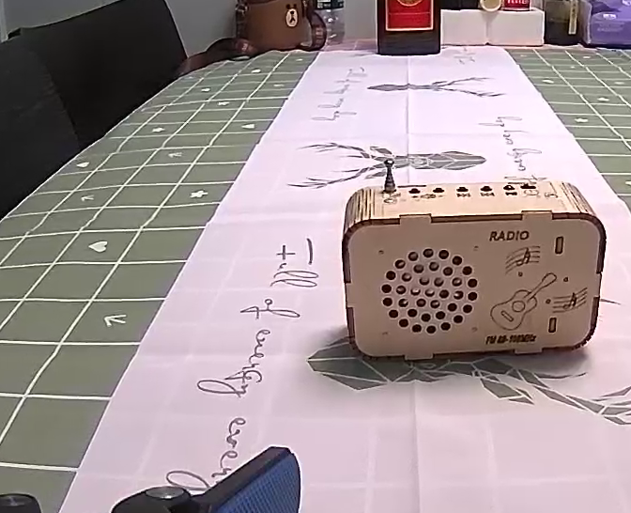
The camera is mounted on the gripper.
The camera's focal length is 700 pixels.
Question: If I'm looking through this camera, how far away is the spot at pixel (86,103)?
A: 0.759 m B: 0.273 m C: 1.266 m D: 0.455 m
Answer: A: 0.759 m

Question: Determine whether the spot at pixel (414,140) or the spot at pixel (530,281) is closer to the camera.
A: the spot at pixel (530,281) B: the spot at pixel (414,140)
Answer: A: the spot at pixel (530,281)

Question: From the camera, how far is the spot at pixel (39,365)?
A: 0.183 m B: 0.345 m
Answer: B: 0.345 m

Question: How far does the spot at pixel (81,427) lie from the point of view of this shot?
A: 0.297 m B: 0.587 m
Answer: A: 0.297 m

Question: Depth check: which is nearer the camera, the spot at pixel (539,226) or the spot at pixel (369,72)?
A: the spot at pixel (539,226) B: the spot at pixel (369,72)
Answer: A: the spot at pixel (539,226)

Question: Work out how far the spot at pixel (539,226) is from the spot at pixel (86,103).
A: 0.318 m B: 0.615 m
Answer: B: 0.615 m

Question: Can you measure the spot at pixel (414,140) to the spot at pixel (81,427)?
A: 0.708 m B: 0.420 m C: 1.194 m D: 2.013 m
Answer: B: 0.420 m

